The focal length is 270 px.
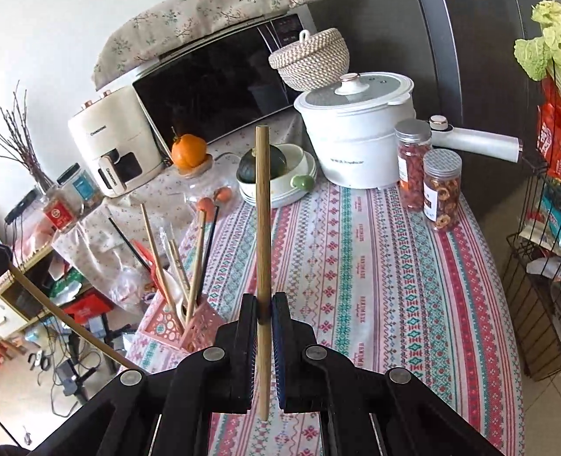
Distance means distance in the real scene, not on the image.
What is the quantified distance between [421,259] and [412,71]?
468 mm

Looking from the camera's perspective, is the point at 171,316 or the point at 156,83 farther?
the point at 156,83

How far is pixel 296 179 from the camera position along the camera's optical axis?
1.600 feet

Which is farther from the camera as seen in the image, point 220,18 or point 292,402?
point 220,18

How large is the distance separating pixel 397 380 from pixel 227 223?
1.729ft

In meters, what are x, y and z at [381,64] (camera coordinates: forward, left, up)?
(0.606, -0.282, 0.449)

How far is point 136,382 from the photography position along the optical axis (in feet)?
0.197

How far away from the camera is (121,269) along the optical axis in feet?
2.493

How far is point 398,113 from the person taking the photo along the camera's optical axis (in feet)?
1.245

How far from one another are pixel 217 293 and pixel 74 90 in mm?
873

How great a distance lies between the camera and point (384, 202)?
0.461 m

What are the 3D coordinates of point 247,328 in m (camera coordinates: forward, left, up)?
(0.092, 0.012, -0.036)

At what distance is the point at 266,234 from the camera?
4.83 inches

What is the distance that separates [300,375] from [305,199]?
48.2 centimetres

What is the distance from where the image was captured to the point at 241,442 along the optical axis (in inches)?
9.44

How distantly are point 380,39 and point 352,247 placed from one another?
1.830ft

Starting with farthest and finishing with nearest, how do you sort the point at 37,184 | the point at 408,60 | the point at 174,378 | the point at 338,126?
the point at 37,184, the point at 408,60, the point at 338,126, the point at 174,378

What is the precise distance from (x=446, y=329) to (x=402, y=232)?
0.176 metres

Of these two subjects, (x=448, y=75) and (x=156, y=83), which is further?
(x=156, y=83)

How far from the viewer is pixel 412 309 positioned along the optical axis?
0.995 ft

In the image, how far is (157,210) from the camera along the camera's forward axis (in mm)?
721

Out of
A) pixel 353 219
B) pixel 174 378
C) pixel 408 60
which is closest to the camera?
pixel 174 378

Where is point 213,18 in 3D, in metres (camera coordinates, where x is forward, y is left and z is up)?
(0.460, 0.143, 0.476)
